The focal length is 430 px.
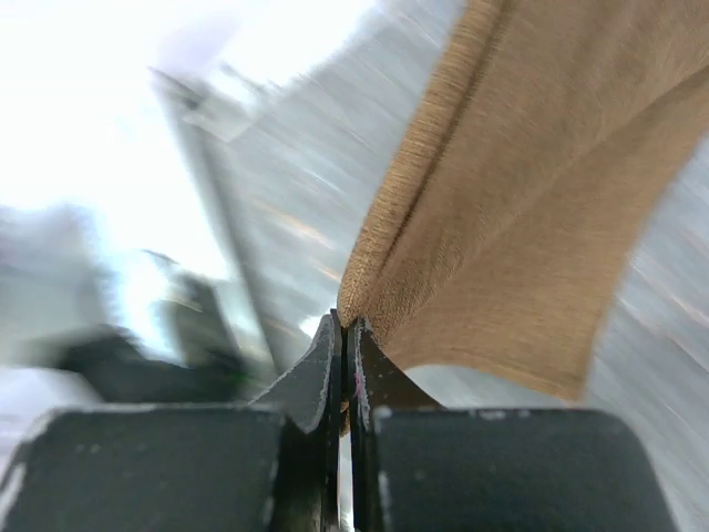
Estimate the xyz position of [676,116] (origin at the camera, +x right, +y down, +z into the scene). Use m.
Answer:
(0.193, -0.090, 0.256)

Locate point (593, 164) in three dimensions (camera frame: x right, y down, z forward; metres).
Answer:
(0.145, -0.062, 0.260)

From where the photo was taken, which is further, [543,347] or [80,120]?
[80,120]

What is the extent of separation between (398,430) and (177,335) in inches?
14.73

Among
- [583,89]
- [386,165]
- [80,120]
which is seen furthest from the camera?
[80,120]

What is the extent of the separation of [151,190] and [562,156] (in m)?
0.35

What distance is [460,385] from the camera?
0.30 meters

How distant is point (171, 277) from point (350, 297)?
296 millimetres

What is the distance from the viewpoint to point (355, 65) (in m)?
0.34

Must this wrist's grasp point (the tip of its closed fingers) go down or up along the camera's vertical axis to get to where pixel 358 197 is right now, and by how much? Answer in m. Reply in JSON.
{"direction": "up", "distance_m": 0.074}

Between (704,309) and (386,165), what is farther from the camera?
(386,165)

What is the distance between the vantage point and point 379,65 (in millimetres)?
336

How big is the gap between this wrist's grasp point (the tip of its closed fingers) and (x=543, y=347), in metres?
0.17

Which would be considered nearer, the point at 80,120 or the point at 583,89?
the point at 583,89

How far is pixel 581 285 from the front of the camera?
10.32 inches

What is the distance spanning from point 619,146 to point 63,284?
1.626 ft

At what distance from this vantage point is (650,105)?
0.26 meters

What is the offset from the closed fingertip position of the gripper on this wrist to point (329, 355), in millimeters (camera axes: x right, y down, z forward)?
(-4, 1, -42)

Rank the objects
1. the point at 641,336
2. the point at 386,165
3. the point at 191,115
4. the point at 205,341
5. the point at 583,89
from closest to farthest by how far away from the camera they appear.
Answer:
the point at 583,89, the point at 641,336, the point at 386,165, the point at 205,341, the point at 191,115

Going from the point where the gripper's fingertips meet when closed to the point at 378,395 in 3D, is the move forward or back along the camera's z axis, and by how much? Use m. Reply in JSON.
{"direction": "back", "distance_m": 0.066}

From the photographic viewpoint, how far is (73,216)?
43.6cm

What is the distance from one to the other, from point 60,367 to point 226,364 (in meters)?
0.13

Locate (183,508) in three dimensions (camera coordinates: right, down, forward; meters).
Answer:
(-0.012, 0.017, 0.029)

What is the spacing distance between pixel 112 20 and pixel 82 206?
17.6 centimetres

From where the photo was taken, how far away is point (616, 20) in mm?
244

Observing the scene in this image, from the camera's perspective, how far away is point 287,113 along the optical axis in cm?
36.1

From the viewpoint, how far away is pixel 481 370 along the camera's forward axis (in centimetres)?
26.9
